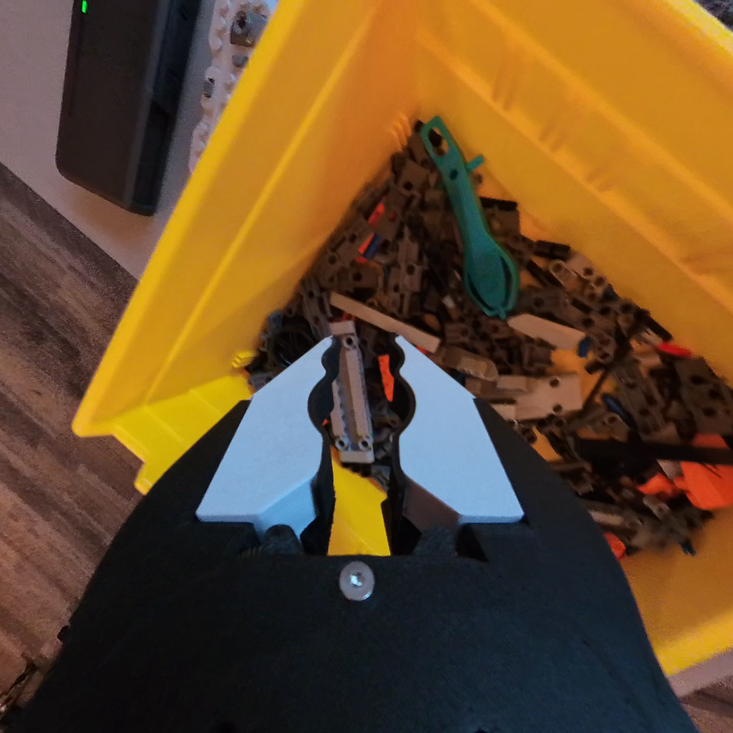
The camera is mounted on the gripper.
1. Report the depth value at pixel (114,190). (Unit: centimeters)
About 18.9 centimeters
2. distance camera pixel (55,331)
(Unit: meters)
About 1.180 meters
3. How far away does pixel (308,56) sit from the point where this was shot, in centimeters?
About 9.0 centimeters
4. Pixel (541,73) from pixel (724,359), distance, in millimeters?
About 151 millimeters
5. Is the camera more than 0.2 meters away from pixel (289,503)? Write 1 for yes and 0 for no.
0
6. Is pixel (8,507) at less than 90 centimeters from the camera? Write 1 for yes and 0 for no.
0
